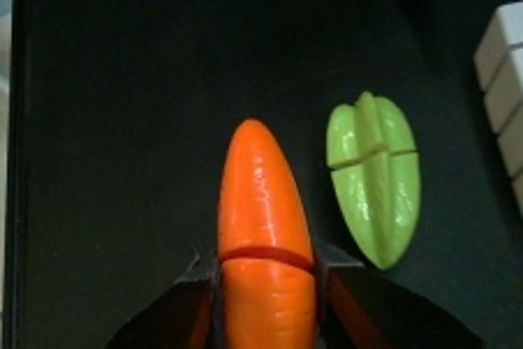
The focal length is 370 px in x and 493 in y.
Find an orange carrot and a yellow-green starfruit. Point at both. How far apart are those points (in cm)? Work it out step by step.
Orange carrot: at (267, 248), depth ≈ 12.2 cm
Yellow-green starfruit: at (373, 174), depth ≈ 20.4 cm
Offset across the image ≈ 6.9 cm
Depth offset = 20.4 - 12.2 = 8.2 cm
Distance = √(offset across the image² + depth offset²) = √(6.9² + 8.2²) = 10.7 cm
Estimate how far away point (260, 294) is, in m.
0.118
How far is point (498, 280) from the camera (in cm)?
21.2
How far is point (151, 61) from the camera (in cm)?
30.5
